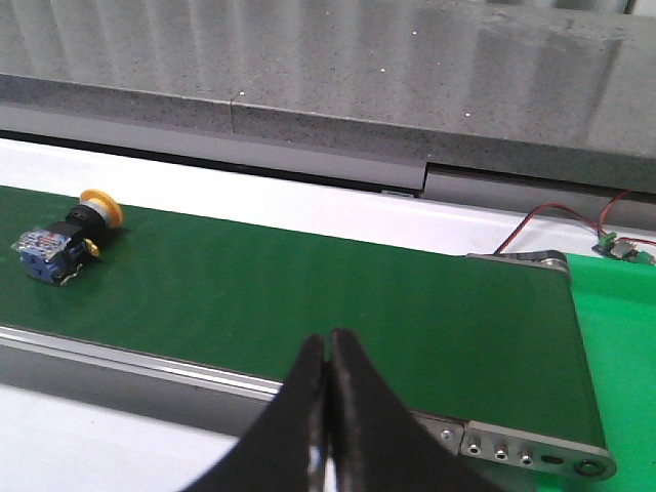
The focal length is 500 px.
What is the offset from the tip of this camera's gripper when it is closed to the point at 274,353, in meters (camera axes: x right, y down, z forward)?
(-0.036, 0.045, 0.210)

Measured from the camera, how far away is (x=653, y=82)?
0.664 m

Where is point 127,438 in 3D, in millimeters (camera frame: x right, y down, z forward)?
(-137, 141, 353)

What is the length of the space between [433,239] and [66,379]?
1.179 ft

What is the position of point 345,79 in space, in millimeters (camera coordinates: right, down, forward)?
(27, -194, 636)

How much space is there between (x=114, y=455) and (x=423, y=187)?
0.418 meters

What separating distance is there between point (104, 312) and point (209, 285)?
0.073m

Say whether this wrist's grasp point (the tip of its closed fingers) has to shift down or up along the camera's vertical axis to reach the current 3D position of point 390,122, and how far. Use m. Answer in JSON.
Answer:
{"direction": "up", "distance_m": 0.152}

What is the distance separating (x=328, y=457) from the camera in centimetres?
9.0

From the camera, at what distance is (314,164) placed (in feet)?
2.003

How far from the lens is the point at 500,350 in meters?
0.333

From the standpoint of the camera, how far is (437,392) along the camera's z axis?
0.306 m

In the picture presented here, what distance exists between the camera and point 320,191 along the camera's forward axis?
1.980 ft

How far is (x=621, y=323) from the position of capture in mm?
442

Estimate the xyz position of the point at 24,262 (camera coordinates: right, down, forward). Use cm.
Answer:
(-21.7, 2.1, 36.8)

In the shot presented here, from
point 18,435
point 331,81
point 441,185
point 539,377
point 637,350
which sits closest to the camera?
point 539,377

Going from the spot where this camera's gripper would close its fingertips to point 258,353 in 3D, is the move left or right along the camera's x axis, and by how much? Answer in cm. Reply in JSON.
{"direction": "left", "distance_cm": 4.6}

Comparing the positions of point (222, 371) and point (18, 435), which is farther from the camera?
point (18, 435)

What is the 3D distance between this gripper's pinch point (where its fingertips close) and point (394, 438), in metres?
0.046

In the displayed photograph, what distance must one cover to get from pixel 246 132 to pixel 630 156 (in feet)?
1.318

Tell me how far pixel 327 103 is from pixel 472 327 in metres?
0.328

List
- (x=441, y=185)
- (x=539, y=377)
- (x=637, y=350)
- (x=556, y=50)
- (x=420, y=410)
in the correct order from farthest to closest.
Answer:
(x=556, y=50) > (x=441, y=185) > (x=637, y=350) > (x=539, y=377) > (x=420, y=410)

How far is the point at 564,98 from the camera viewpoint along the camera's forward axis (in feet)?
1.994

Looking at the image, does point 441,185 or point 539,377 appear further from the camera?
point 441,185

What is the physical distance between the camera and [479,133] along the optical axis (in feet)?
1.729

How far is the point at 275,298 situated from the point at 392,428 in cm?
29.5

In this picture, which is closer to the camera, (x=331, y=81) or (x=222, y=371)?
(x=222, y=371)
